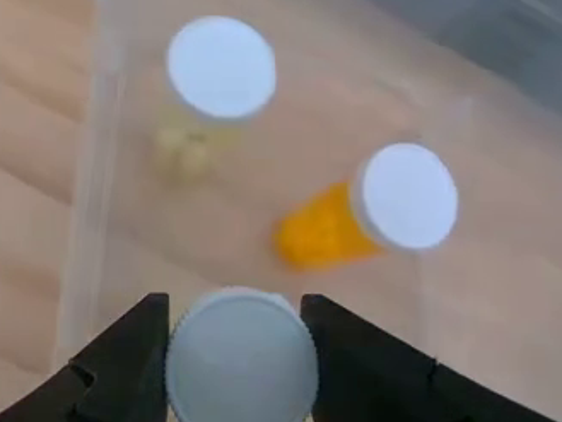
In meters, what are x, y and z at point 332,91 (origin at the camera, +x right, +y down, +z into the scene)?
(0.019, -0.046, 0.222)

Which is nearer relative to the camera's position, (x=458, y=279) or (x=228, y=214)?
(x=228, y=214)

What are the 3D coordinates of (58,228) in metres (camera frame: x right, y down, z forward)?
(-0.074, 0.006, 0.174)

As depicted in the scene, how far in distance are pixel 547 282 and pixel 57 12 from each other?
8.40 inches

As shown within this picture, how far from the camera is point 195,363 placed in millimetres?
91

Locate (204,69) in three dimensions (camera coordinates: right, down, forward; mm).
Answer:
(-19, -34, 133)

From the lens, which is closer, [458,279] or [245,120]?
[245,120]

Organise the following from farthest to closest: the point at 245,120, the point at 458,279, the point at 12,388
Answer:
the point at 458,279, the point at 12,388, the point at 245,120

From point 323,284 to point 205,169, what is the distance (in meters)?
0.059

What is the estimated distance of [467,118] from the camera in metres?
0.240

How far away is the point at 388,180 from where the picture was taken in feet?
0.468

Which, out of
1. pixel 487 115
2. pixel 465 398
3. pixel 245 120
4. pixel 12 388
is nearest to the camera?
pixel 465 398

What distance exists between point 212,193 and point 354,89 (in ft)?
0.240

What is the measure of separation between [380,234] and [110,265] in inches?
3.52

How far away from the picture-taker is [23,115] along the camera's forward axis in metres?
0.178

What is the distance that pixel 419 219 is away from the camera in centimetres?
14.3

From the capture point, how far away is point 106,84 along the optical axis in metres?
0.191

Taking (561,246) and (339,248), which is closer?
(339,248)

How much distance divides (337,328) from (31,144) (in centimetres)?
13.4

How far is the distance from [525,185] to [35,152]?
19.2 cm

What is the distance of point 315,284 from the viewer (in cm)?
20.1

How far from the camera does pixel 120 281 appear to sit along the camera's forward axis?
0.177 meters

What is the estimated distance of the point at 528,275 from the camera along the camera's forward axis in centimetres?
23.3
